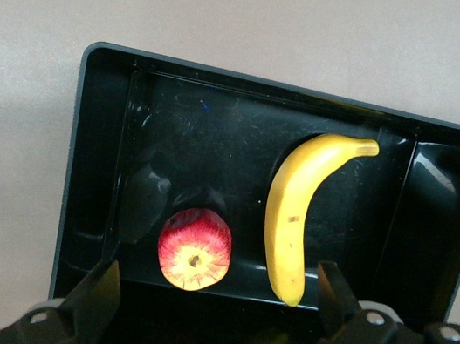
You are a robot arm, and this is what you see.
**If the banana were slid straight up to the top edge of the photo, would it still be in the right half?**
yes

**From the viewpoint of someone looking out from the camera, is the banana on their left or right?**
right

